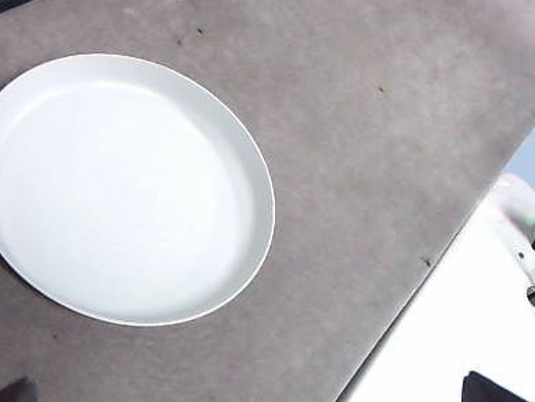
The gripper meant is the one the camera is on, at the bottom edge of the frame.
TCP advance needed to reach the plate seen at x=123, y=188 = 273 millimetres.
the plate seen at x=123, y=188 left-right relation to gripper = Left.
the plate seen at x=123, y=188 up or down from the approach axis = Down.
